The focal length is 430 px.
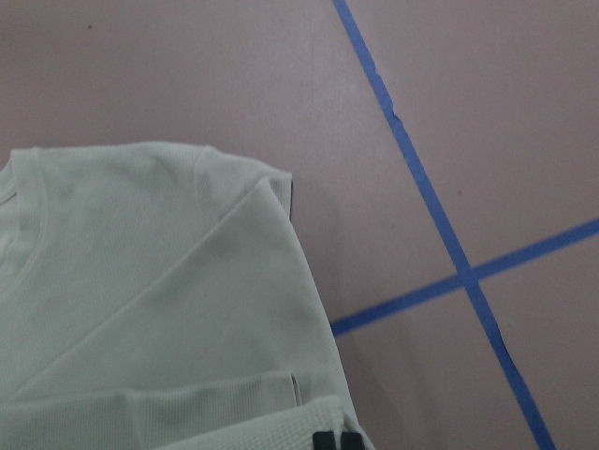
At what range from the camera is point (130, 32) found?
1.263 ft

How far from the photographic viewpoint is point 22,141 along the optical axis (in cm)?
36.6

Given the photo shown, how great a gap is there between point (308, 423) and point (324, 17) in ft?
1.06

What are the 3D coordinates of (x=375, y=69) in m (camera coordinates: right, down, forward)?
(0.061, -0.125, 0.351)

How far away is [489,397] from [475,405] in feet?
0.03

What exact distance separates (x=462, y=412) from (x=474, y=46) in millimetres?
275

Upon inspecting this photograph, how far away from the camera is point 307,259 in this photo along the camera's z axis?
0.32 meters

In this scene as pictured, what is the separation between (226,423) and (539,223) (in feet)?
0.84

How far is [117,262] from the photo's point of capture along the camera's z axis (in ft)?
1.07

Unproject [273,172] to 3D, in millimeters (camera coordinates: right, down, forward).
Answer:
(-20, -38, 321)

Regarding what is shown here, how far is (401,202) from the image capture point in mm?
320

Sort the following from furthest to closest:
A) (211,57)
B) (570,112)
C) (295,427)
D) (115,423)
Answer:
(211,57), (570,112), (115,423), (295,427)

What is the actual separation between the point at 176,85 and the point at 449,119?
224 millimetres

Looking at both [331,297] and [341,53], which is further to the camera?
[341,53]

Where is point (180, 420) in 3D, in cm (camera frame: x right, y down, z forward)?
(-8.1, 13.2, 28.9)

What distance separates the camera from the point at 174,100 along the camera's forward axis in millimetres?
361

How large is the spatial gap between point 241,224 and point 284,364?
103mm

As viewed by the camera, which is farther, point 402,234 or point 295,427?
point 402,234

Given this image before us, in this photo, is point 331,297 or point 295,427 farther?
point 331,297

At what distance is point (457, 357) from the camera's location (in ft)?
0.95

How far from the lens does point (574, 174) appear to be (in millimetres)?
313

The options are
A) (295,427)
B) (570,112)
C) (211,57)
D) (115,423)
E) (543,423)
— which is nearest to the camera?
(295,427)

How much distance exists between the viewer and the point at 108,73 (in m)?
0.38
